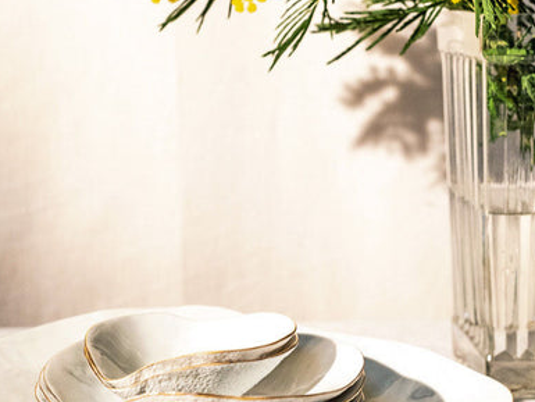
Can you tell how far the stack of bowls seen at (x=198, y=392) is from the camera in inches? Format: JSON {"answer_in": 27.1}
